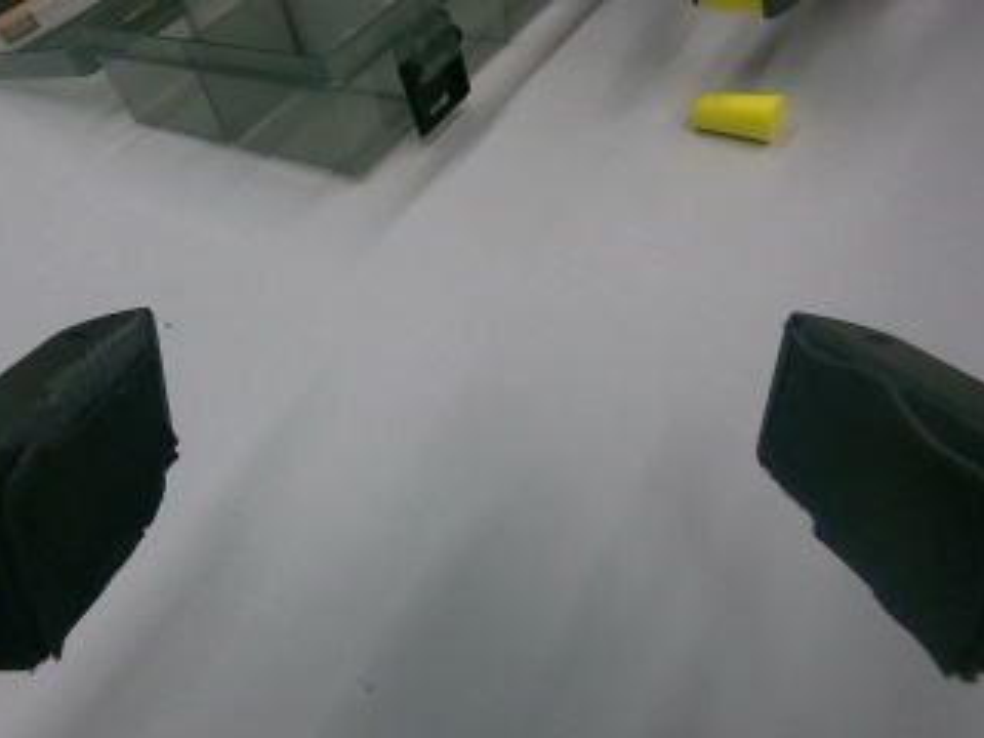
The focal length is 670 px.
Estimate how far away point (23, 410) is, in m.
0.068
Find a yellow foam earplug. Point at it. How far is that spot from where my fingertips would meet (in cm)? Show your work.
Where the fingertips would meet: at (477, 380), depth: about 11.2 cm
Yellow foam earplug: at (733, 115), depth: about 19.1 cm
Ahead = object depth - fingertip depth = 19.1 - 11.2 = 7.9 cm
Right of the fingertips: about 8.1 cm
Down from the fingertips: about -7.5 cm
Total distance = sqrt(ahead^2 + right^2 + down^2) = sqrt(7.9^2 + 8.1^2 + (-7.5)^2) = 13.6 cm
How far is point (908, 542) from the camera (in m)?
0.069
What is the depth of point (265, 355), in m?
0.177
